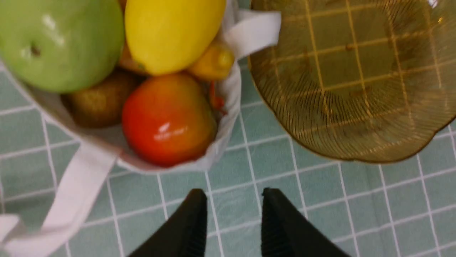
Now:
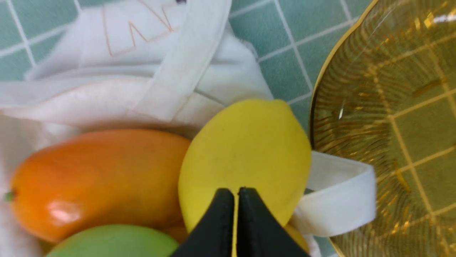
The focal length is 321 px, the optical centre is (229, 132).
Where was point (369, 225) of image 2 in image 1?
[279, 84]
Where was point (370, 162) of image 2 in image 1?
[287, 44]
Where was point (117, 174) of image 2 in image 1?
out of view
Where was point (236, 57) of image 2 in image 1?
out of view
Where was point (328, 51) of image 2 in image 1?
out of view
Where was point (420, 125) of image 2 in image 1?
[326, 26]
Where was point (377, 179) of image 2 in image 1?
[290, 57]
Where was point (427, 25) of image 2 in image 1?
out of view
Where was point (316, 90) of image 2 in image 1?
out of view
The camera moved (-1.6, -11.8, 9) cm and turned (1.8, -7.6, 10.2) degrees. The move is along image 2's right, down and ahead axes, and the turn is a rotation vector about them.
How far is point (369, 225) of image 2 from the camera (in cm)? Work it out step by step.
Same point in image 1: (279, 84)
Lens distortion: small
Without the rotation = (279, 84) rotated by (-1.8, 7.6, -10.2) degrees = (314, 81)
Parallax in y = 81 − 225 = -144 px
Pixels from centre = 81 − 132 = -51 px
Depth = (focal length × move down − pixels from centre × move ahead) ÷ parallax = (321 × (-11.8) − (-51) × 9) ÷ (-144) = (-3787.8 − (-459)) ÷ (-144) = -3328.8 ÷ (-144) = 23.1 cm
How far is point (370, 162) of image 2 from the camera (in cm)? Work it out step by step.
Same point in image 1: (287, 44)
Lens distortion: small
Without the rotation = (287, 44) rotated by (-1.8, 7.6, -10.2) degrees = (315, 39)
Parallax in y = 39 − 162 = -123 px
Pixels from centre = 39 − 132 = -93 px
Depth = (focal length × move down − pixels from centre × move ahead) ÷ parallax = (321 × (-11.8) − (-93) × 9) ÷ (-123) = (-3787.8 − (-837)) ÷ (-123) = -2950.8 ÷ (-123) = 24.0 cm
